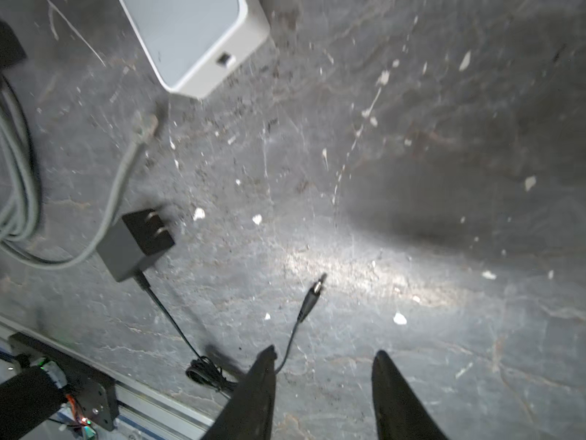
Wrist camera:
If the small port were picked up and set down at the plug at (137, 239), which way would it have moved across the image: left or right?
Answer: left
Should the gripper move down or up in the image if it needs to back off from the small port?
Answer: down
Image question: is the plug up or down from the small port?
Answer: down
